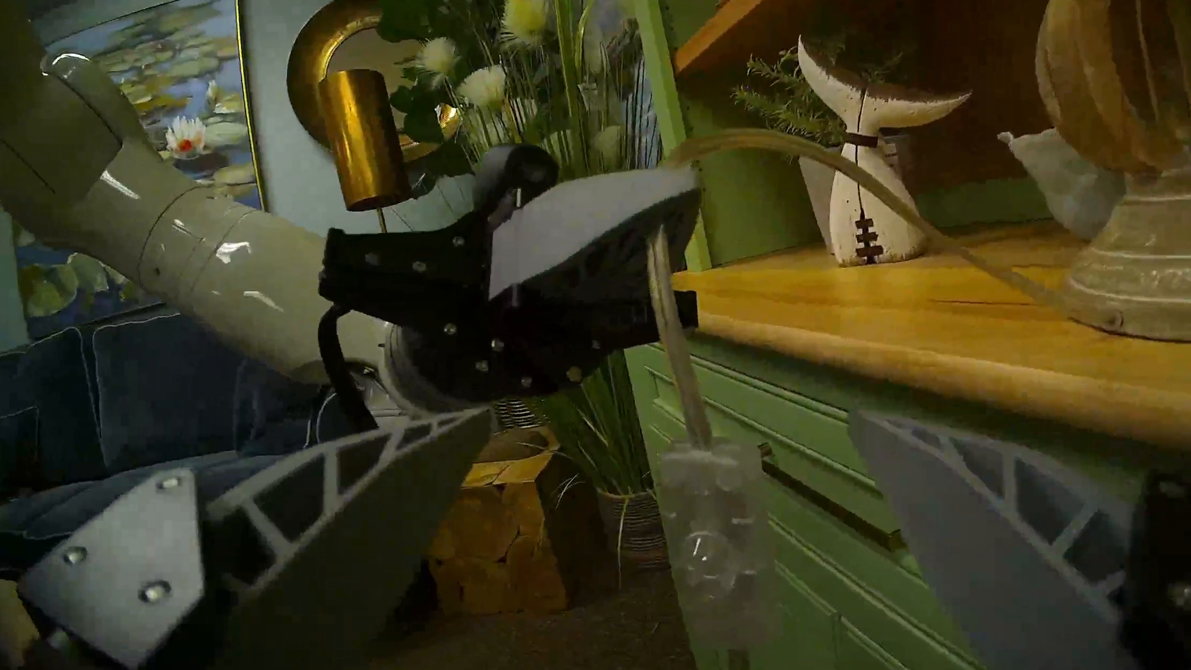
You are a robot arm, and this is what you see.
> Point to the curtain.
Not in frame
